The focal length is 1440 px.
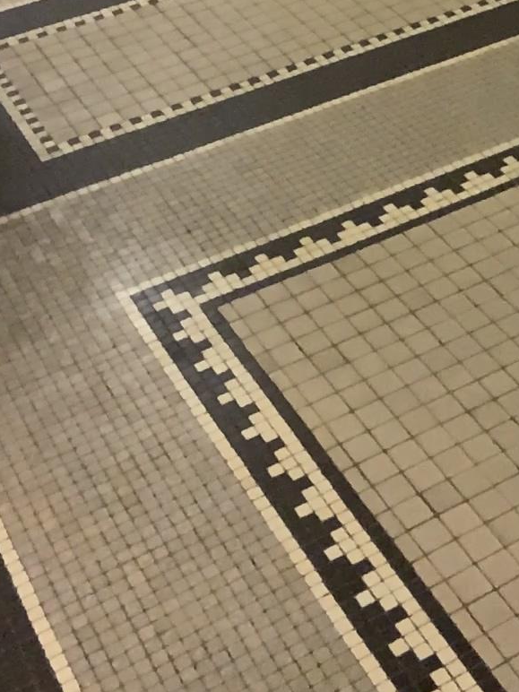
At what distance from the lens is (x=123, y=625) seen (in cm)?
179

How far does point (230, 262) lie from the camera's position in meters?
2.29

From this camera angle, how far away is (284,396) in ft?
6.72

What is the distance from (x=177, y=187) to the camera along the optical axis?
8.07ft

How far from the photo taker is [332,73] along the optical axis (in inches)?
106

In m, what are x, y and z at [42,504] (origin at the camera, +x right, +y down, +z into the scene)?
(-0.28, 0.20, 1.95)

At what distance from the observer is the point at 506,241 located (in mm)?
2249

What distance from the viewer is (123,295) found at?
2.26 meters

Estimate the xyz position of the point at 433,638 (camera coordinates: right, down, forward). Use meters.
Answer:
(0.20, 0.33, 1.71)

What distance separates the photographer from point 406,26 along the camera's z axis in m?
2.80

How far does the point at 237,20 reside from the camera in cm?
289
